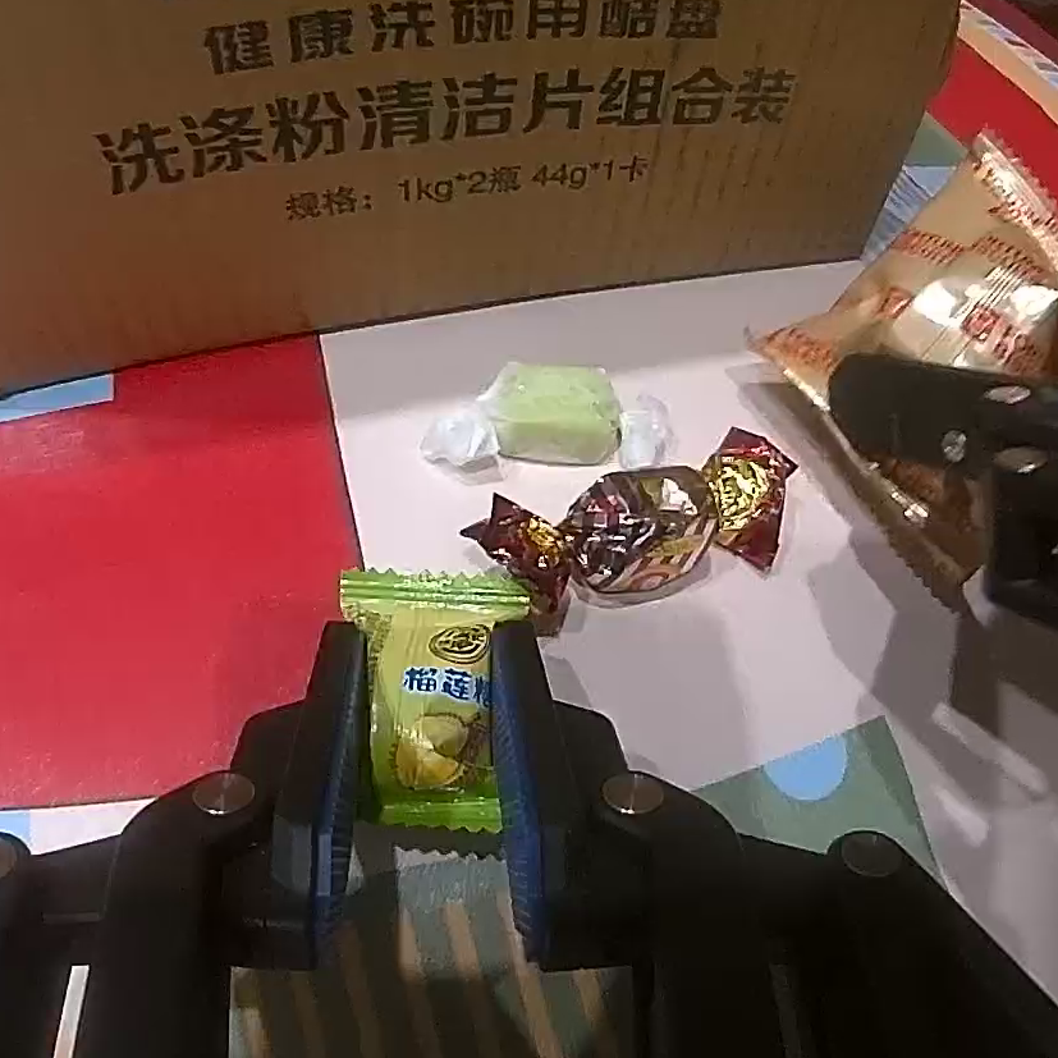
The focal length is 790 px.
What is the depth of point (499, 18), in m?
0.117
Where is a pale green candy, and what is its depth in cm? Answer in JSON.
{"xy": [559, 416], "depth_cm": 15.0}
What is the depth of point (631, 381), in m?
0.166
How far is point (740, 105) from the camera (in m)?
0.139
